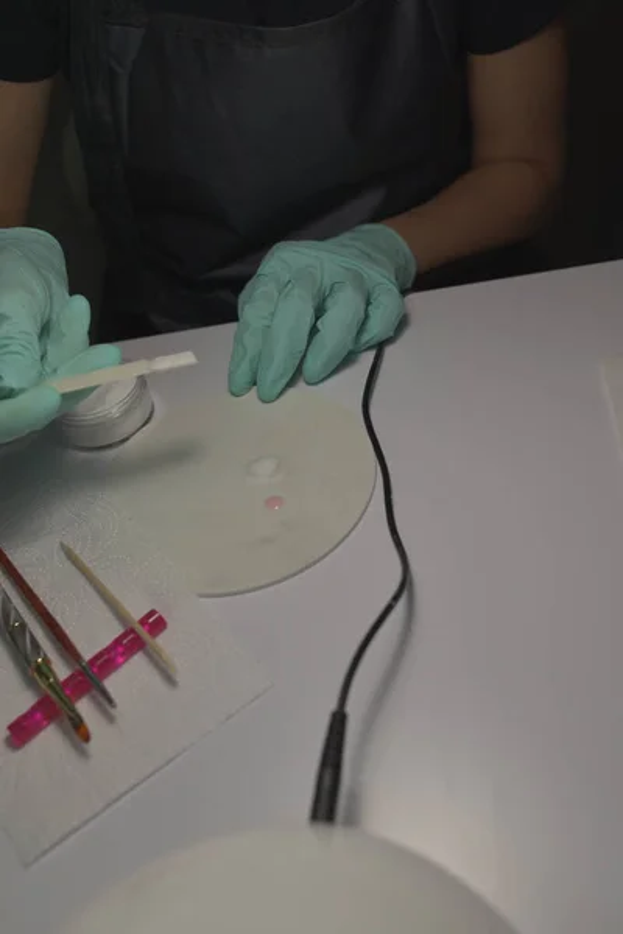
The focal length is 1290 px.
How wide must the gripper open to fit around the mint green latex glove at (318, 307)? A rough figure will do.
9 cm
